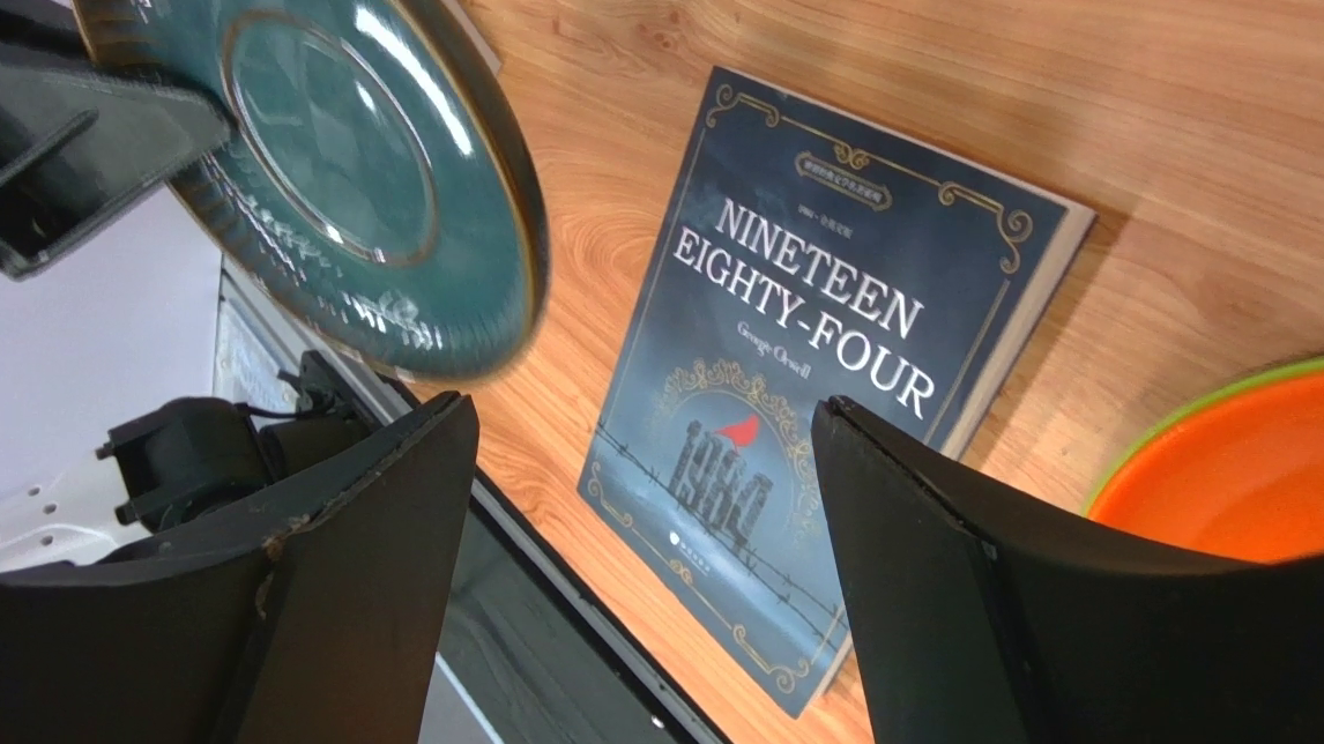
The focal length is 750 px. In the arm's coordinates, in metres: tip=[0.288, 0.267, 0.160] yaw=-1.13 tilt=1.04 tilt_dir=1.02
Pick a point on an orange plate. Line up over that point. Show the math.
Orange plate: pixel (1255, 482)
Going straight down, the gripper lands at: (903, 356)
Error right in the image ≈ 0.090 m
Error up in the image ≈ -0.025 m
Image right, in the arm's axes = (cos(yaw), sin(yaw)) = (cos(-1.13), sin(-1.13)) = (0.427, -0.904)
Image up, in the arm's axes = (-sin(yaw), cos(yaw)) = (0.904, 0.427)
Move = error right · image right + error up · image up = 0.090 · (0.427, -0.904) + (-0.025) · (0.904, 0.427) = (0.016, -0.092) m
New position = tip + move = (0.288, 0.267) + (0.016, -0.092) = (0.304, 0.175) m
Length of the move = √(0.016² + (-0.092)²) = 0.093 m
Already lined up (within 0.02 m)? 0.093 ≥ 0.02, so no
